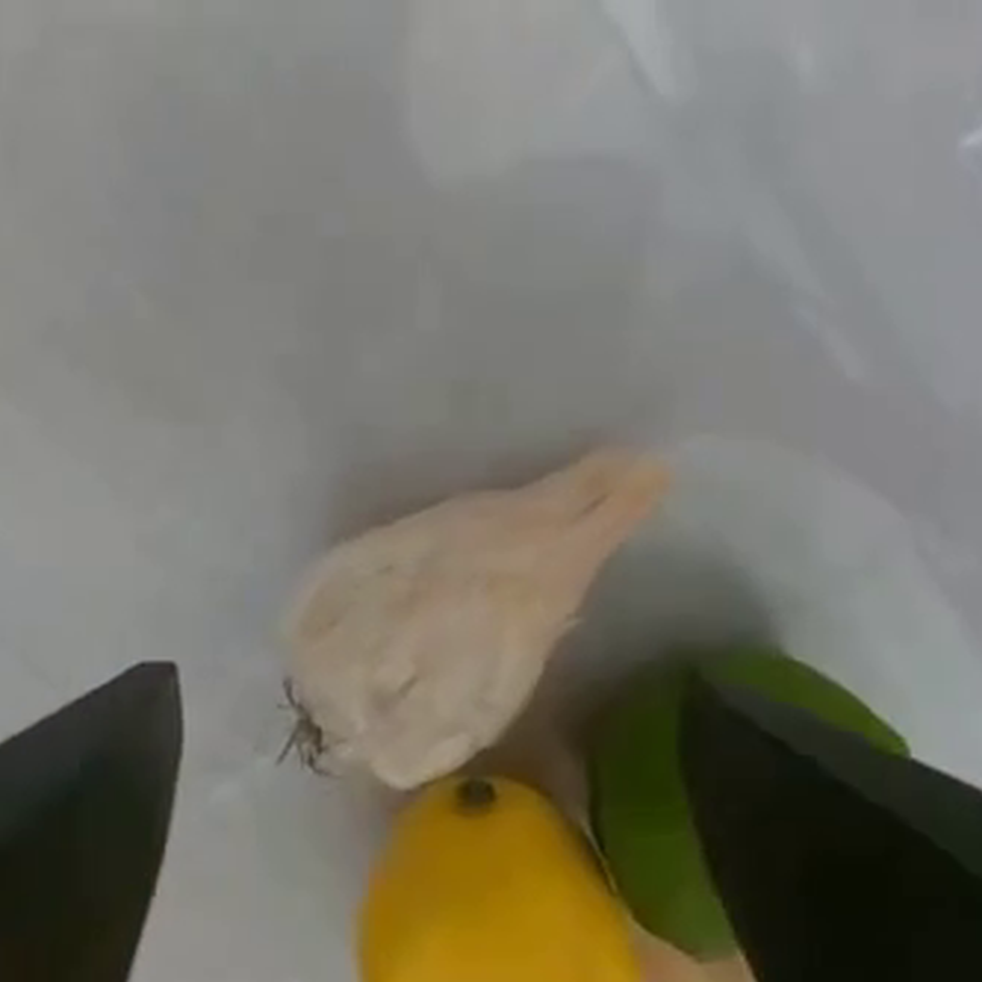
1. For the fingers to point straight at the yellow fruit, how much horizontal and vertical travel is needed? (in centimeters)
Depth aside, aligning with the yellow fruit needs a move of 1.2 centimeters right and 5.6 centimeters down.
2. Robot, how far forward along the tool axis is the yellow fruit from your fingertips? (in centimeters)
The remaining forward travel before the fingers are even with the yellow fruit is 1.6 centimeters.
